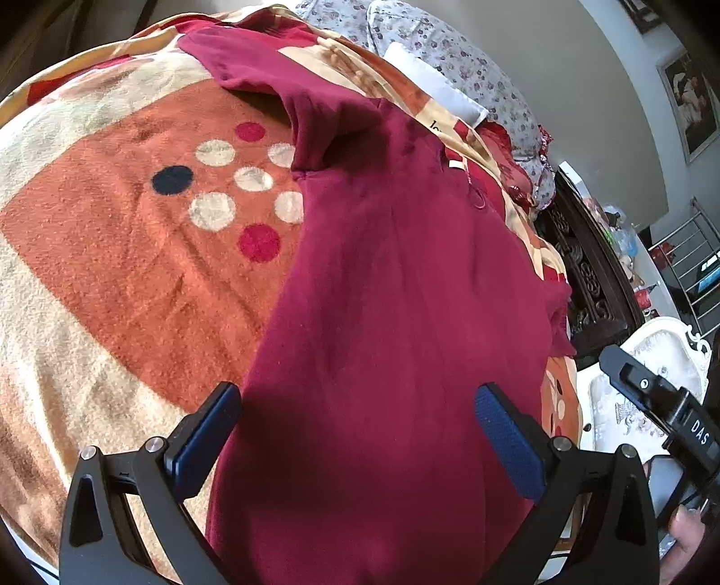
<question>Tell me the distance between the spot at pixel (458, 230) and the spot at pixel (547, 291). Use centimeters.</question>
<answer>20.8 centimeters</answer>
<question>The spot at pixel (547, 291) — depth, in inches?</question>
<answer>14.1 inches</answer>
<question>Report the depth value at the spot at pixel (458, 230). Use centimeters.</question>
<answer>28.3 centimeters</answer>
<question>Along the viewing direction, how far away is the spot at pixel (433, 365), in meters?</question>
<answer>0.199 meters</answer>
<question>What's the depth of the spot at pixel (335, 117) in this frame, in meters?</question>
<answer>0.185 meters</answer>
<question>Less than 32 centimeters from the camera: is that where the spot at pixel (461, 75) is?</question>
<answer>No</answer>
